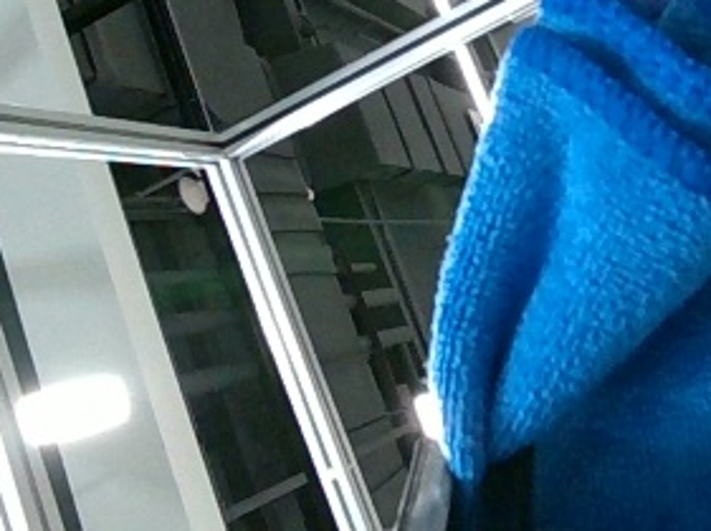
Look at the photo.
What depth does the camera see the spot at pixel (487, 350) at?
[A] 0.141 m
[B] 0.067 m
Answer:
[A]
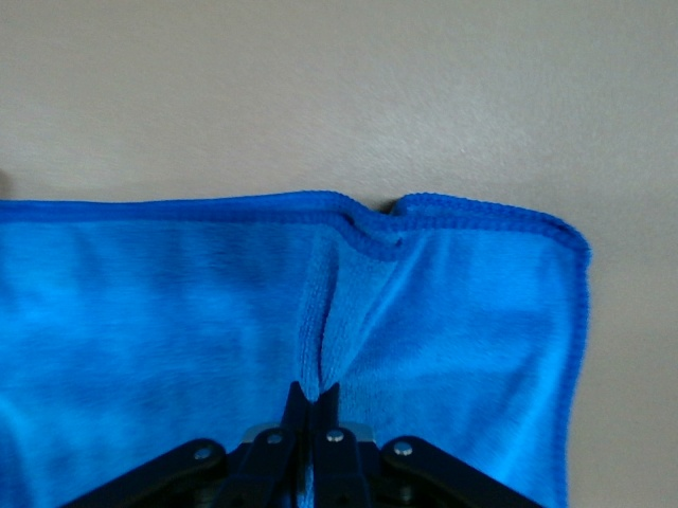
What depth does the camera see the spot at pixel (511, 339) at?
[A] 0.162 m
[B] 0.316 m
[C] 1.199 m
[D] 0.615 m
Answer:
[A]
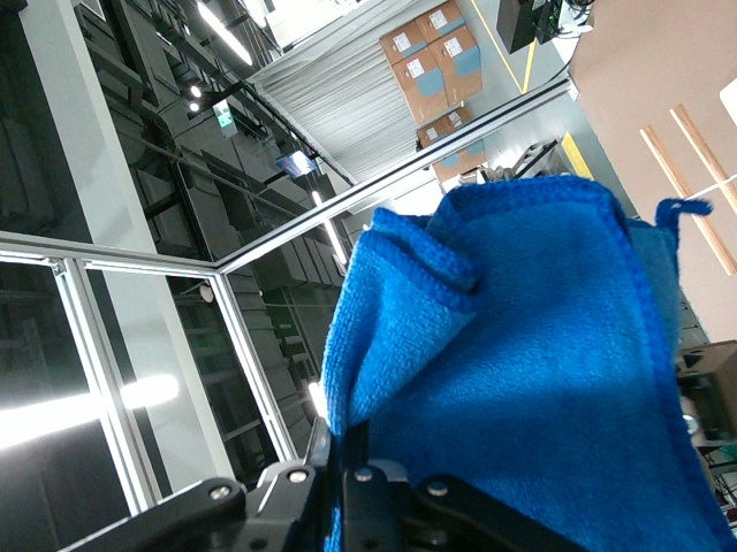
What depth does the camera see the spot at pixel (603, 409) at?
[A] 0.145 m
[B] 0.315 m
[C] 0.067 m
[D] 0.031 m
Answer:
[A]
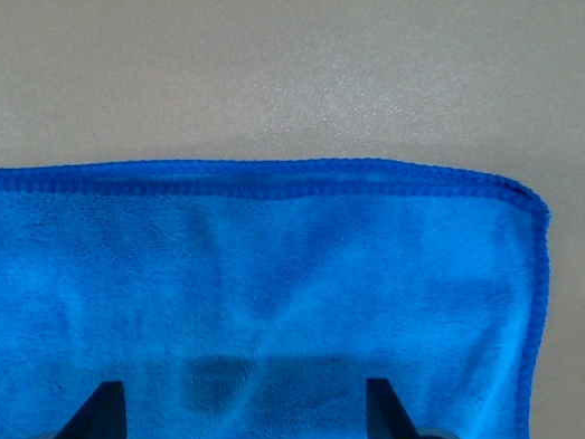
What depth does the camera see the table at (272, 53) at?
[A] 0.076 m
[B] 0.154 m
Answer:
[B]
